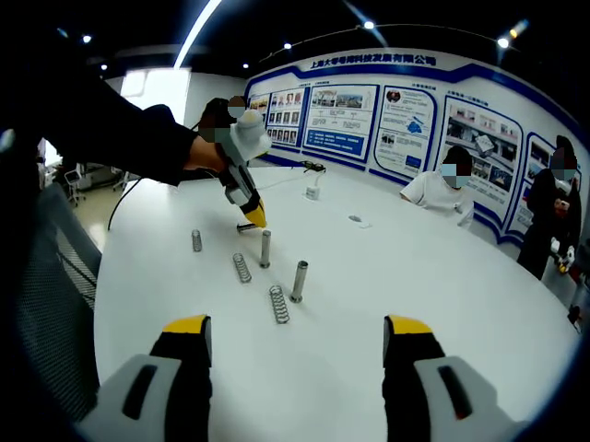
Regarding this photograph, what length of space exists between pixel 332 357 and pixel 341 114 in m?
2.725

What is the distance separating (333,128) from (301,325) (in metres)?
2.716

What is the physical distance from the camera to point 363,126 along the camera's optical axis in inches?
81.67

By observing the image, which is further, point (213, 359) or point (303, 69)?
point (303, 69)

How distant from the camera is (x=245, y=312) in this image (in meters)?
0.203

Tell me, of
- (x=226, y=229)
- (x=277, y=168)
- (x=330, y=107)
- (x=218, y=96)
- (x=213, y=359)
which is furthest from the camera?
(x=218, y=96)

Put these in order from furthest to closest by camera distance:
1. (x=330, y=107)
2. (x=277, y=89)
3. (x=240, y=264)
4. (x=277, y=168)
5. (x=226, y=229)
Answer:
(x=277, y=89) > (x=330, y=107) > (x=277, y=168) > (x=226, y=229) > (x=240, y=264)

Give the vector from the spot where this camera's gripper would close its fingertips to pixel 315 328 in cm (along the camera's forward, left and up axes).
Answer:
(7.3, -1.6, -5.2)

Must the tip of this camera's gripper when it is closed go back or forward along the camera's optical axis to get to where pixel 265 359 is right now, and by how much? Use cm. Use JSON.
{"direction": "forward", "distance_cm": 2.8}

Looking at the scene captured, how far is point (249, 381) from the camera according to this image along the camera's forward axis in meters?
0.128

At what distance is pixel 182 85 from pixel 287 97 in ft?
8.444

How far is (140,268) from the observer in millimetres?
217

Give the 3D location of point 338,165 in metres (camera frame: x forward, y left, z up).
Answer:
(2.525, -0.559, 0.858)

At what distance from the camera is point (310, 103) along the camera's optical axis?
8.491 feet

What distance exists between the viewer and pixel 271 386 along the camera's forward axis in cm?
12.8

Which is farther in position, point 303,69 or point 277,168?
point 303,69

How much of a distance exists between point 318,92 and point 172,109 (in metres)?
3.229

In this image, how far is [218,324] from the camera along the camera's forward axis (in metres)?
0.179

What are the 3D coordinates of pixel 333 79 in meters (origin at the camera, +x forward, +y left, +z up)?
(2.169, -0.509, 2.141)

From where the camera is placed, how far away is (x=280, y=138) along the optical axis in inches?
128.56

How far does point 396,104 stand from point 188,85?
428.6 centimetres

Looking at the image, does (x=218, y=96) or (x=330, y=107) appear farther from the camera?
(x=218, y=96)

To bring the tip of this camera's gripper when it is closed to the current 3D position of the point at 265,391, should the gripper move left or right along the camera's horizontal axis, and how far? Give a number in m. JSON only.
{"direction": "left", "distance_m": 0.032}

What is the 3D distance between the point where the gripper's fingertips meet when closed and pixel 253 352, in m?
0.084

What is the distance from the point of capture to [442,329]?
0.639ft

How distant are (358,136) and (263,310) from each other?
2466 mm

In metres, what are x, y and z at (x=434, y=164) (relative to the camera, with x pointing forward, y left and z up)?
(1.570, -1.417, 0.659)
